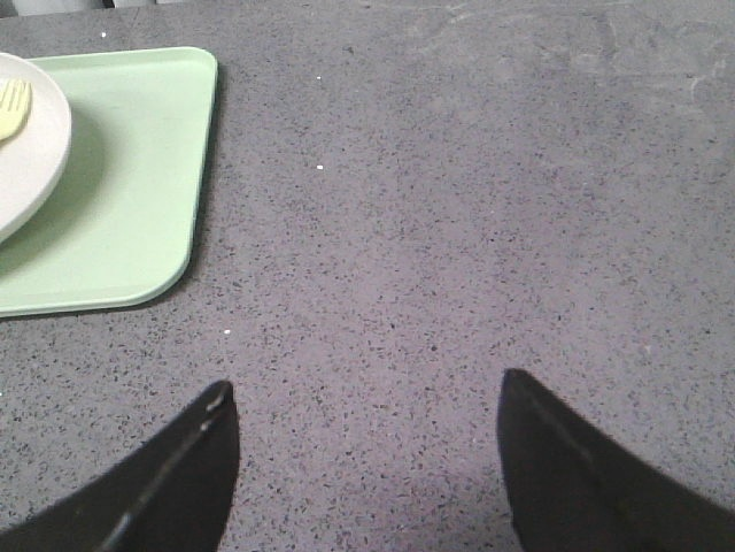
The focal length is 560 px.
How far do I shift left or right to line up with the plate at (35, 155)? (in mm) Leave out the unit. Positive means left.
247
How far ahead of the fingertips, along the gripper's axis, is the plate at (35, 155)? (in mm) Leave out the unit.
320
